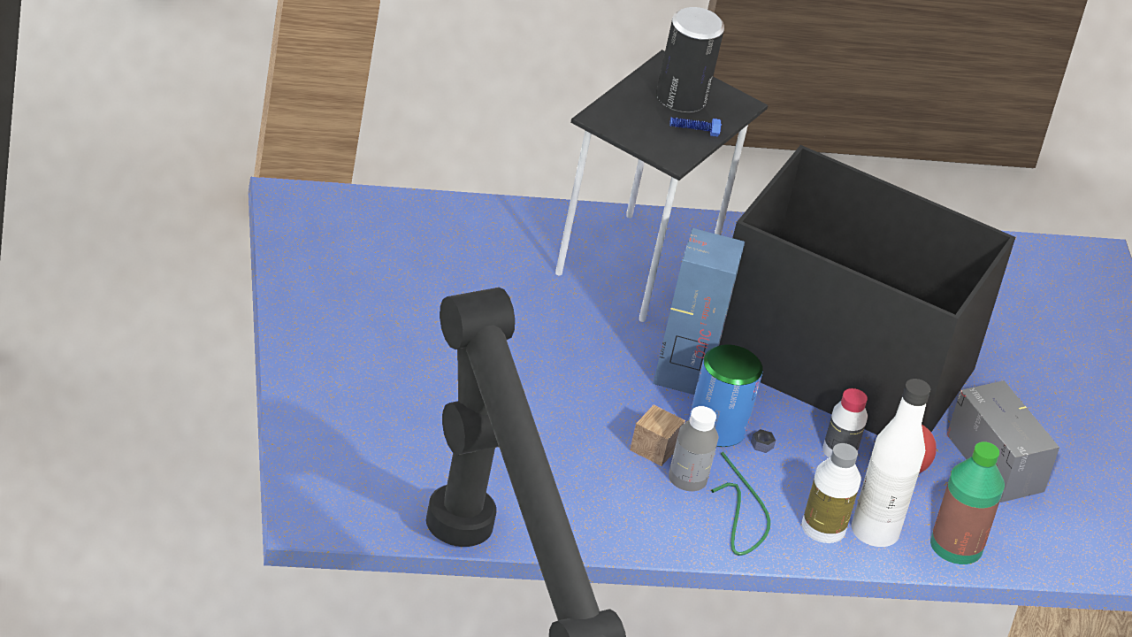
Input: Which sits in front relative to the camera, the box at x=1008, y=433 or point x=537, y=76?
Output: the box at x=1008, y=433
Input: Has the bottle at x=694, y=450 got more than 30 ft of space between it and the camera?
Output: no
Input: distance the box at x=1008, y=433 and the bottle at x=694, y=450
Measure in feet.
Output: about 1.3 ft
Input: How much distance separates the camera from the nut at x=766, y=442, in feet?
Output: about 14.5 ft
